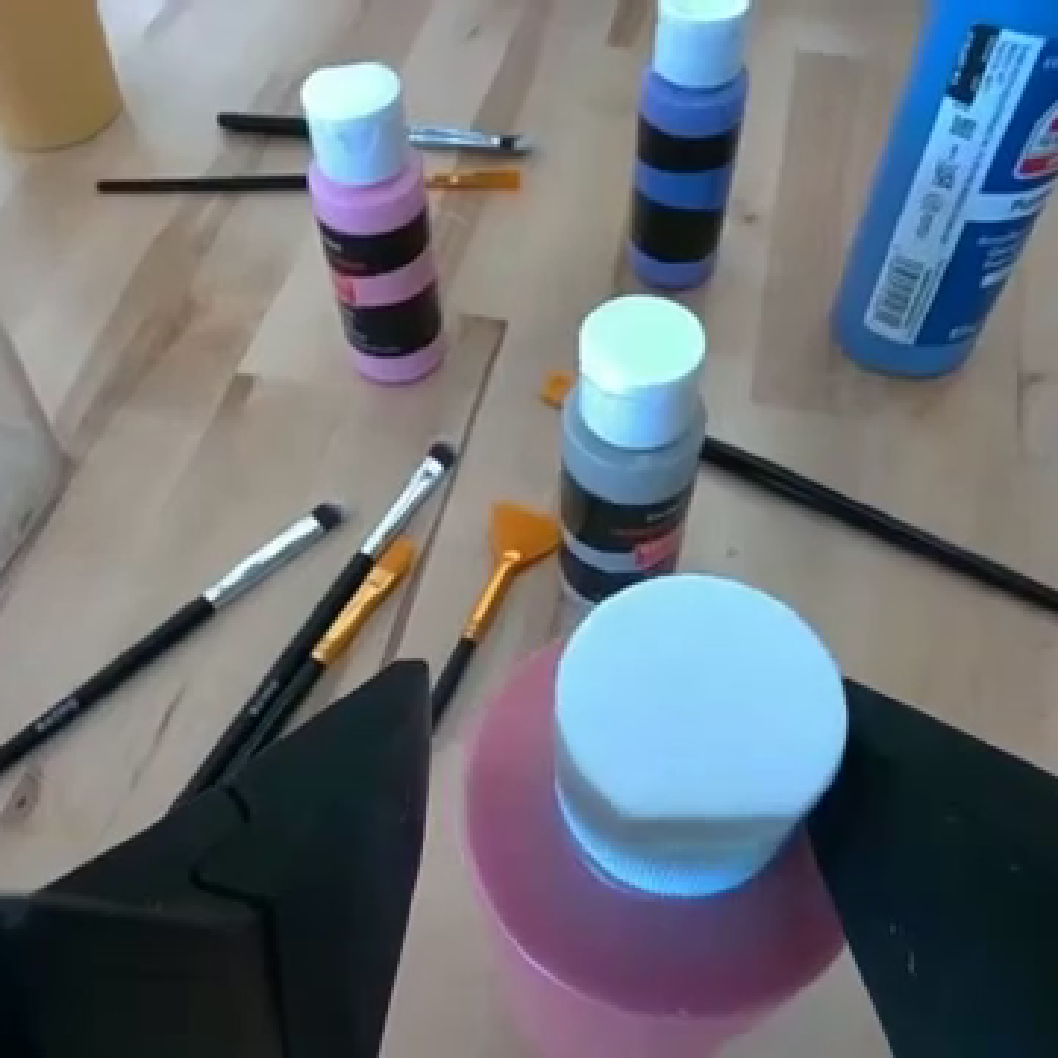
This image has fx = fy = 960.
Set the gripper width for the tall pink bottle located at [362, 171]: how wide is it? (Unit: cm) 3.0 centimetres
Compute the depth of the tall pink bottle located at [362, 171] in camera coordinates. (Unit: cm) 25.7 centimetres
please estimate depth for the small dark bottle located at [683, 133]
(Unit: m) 0.297 metres
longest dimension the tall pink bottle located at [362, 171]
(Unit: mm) 99 millimetres
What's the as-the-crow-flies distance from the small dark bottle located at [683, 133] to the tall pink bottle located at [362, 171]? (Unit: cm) 10.6 centimetres
